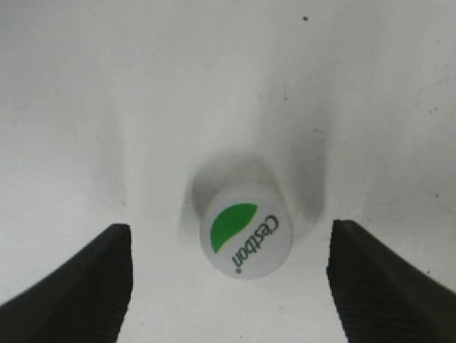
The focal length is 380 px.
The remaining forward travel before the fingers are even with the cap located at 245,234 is 0.6 centimeters.
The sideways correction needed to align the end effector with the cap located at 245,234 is 0.5 centimeters right.
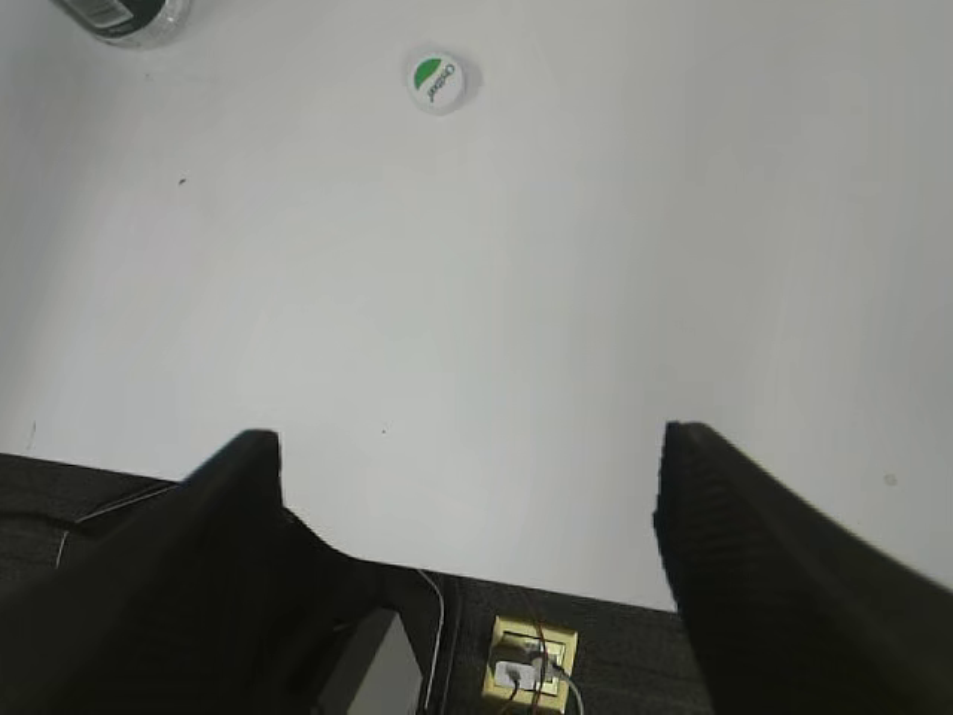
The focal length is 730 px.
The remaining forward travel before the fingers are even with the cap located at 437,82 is 31.6 centimeters.
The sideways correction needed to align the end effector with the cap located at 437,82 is 1.3 centimeters left.
